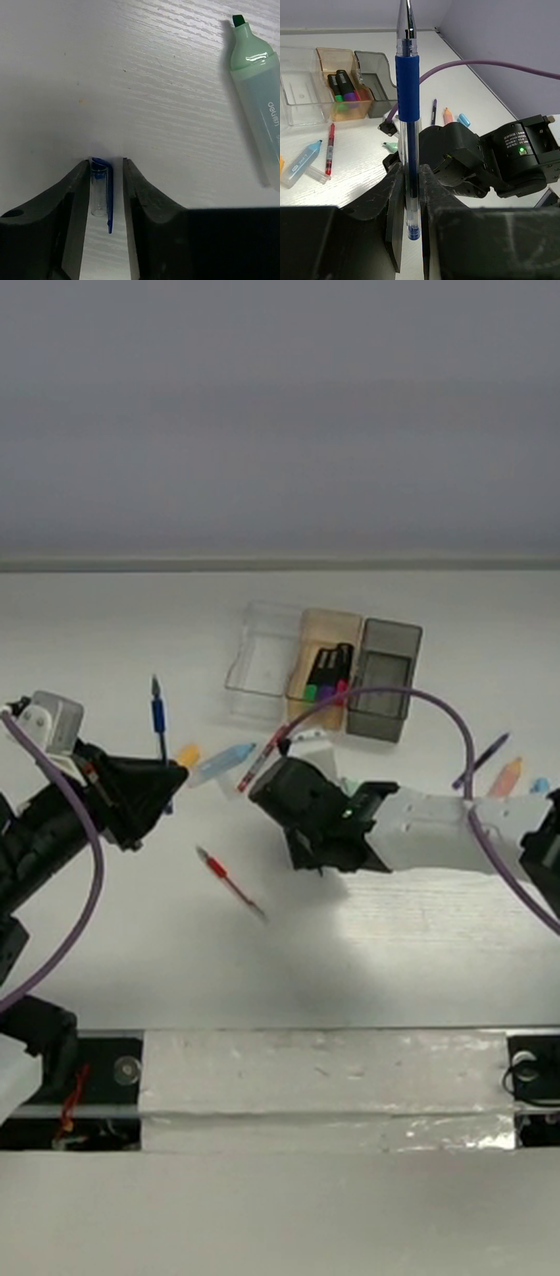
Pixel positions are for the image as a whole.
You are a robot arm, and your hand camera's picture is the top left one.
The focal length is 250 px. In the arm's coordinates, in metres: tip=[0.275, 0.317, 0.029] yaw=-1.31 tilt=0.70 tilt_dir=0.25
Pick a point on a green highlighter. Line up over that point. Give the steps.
Green highlighter: pixel (266, 122)
Spot straight below the gripper: (106, 165)
Offset right in the image ≈ 0.090 m
Offset up in the image ≈ 0.026 m
Image right, in the arm's axes = (cos(yaw), sin(yaw)) = (cos(-1.31), sin(-1.31)) = (0.258, -0.966)
Image up, in the arm's axes = (-sin(yaw), cos(yaw)) = (0.966, 0.258)
Move = offset right * image right + offset up * image up = 0.090 * (0.258, -0.966) + 0.026 * (0.966, 0.258) = (0.048, -0.080) m
New position = tip + move = (0.275, 0.317) + (0.048, -0.080) = (0.323, 0.237) m
Distance to move = sqrt(0.048^2 + (-0.080)^2) = 0.093 m
Already lined up (within 0.02 m)? 0.093 >= 0.02, so no
